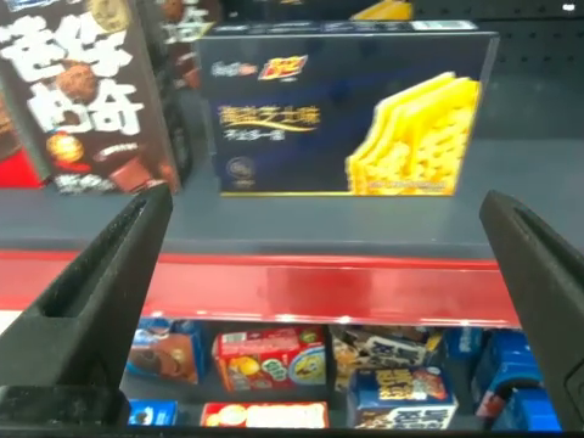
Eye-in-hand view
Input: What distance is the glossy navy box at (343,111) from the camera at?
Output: I'd say 23.8cm.
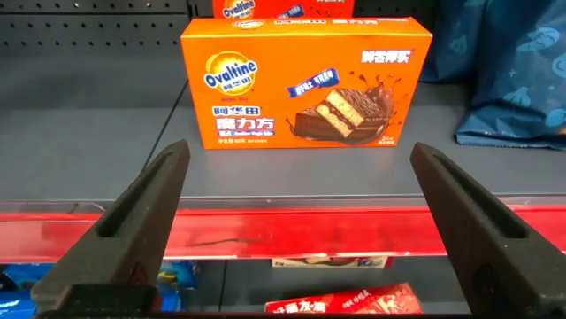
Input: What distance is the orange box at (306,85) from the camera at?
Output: I'd say 23.5cm.
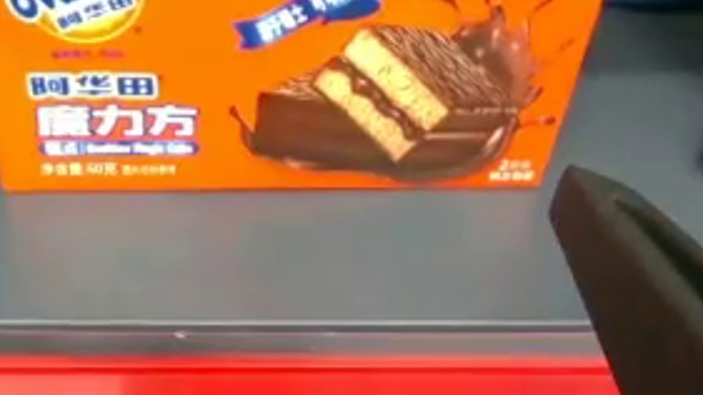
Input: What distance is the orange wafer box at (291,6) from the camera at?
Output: I'd say 23.9cm.
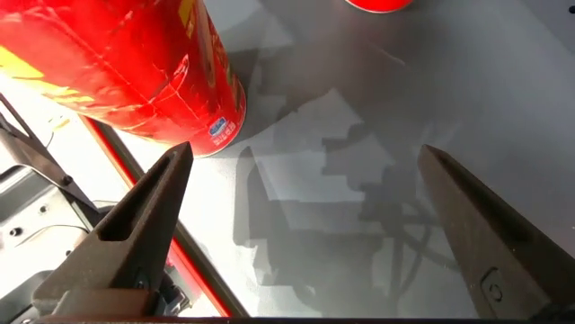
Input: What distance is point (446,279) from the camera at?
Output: I'd say 19.8cm.
